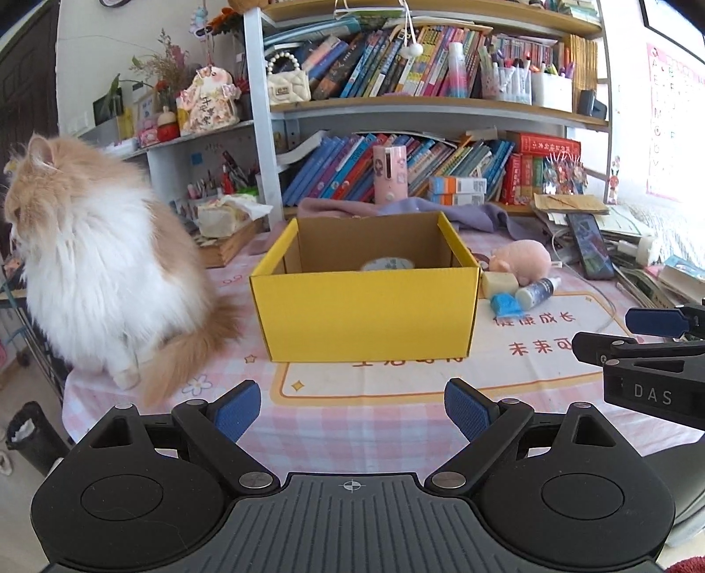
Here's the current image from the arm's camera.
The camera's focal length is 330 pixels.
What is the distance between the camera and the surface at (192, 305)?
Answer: about 405 millimeters
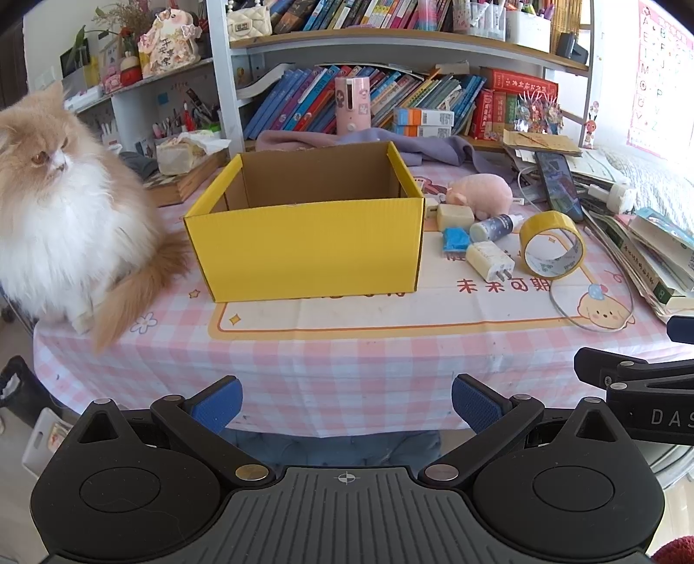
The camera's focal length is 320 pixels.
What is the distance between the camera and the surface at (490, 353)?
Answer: about 302 millimeters
